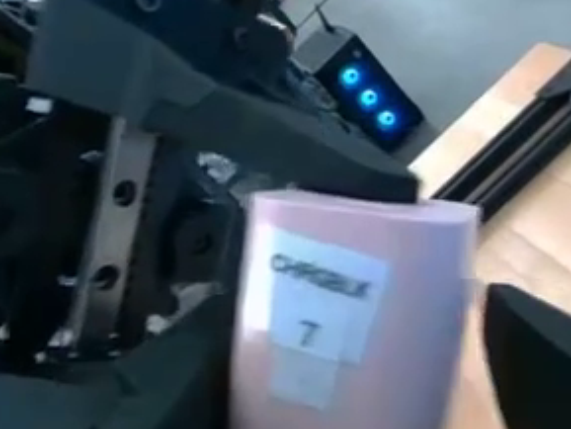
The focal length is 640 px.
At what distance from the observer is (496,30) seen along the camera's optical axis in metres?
2.739

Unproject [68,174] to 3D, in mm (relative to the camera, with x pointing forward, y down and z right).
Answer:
(150, -9, -50)

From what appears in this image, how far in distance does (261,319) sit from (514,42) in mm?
2750

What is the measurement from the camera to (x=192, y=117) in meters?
0.112

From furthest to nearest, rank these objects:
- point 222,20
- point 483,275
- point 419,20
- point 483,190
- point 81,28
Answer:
point 419,20 > point 483,190 > point 483,275 > point 222,20 > point 81,28

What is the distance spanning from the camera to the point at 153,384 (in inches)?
2.81

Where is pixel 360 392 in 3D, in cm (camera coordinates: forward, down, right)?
(7.8, 2.2, 0.9)

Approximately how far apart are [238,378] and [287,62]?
0.096 meters

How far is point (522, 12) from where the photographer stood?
267.3 cm

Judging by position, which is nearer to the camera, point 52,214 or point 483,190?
point 52,214

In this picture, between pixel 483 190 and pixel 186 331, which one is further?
pixel 483 190

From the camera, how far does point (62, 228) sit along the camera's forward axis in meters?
0.152

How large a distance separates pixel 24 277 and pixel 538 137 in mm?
588

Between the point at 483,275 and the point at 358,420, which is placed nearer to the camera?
the point at 358,420

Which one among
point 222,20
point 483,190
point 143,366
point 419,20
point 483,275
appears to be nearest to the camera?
point 143,366

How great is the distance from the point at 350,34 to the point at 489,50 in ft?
1.981

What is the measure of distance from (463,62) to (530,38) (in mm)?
327

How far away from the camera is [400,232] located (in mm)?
77

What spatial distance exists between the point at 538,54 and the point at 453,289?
763 millimetres

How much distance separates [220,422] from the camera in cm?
8.6

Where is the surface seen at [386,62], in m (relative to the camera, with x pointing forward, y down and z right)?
(3.356, -0.803, 0.534)

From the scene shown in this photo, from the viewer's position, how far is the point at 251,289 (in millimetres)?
84

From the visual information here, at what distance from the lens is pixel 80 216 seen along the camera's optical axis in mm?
154
